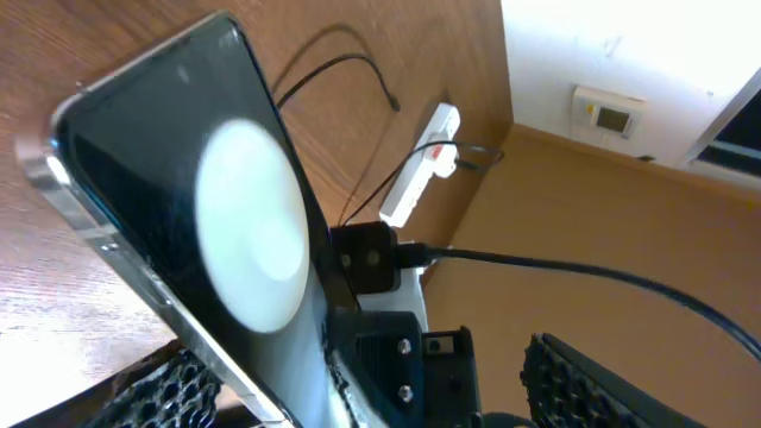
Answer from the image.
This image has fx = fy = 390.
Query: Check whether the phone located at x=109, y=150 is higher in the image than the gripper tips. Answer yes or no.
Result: Yes.
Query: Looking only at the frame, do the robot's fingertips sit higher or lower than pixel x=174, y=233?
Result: Lower.
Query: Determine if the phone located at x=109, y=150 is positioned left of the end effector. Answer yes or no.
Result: Yes.
